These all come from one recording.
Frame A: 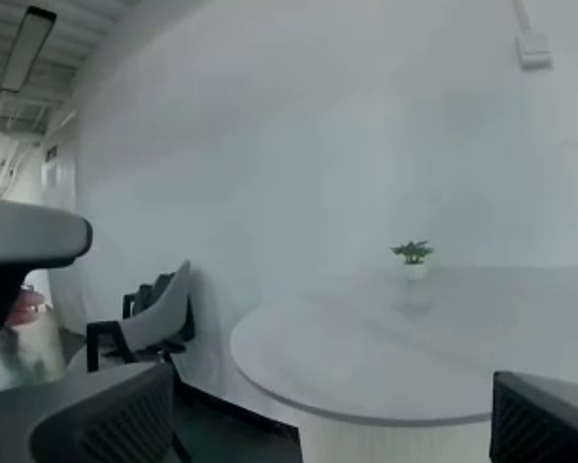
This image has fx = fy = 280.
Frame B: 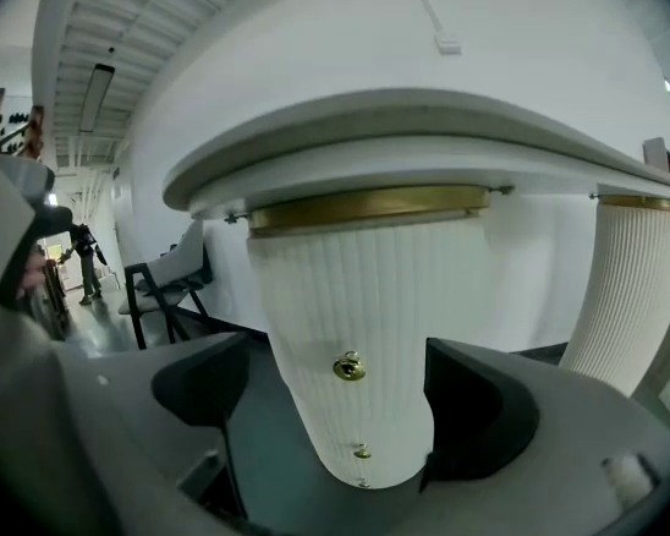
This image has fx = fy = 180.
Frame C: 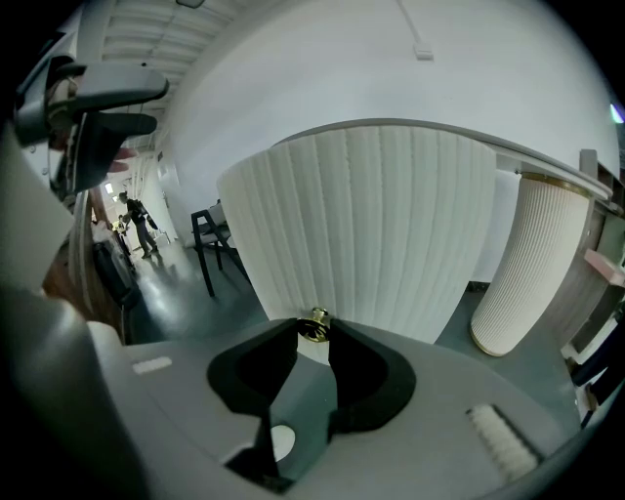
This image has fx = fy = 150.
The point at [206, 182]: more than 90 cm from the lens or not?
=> yes
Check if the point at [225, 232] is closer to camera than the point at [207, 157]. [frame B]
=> no
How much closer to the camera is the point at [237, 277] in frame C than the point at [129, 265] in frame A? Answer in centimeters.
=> 45.4 cm
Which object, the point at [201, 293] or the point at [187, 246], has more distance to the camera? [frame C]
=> the point at [201, 293]
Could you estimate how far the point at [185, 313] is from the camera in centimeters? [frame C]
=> approx. 81.4 cm
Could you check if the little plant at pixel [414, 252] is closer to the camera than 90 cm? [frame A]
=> yes
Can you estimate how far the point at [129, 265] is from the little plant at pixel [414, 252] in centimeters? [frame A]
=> approx. 160.4 cm
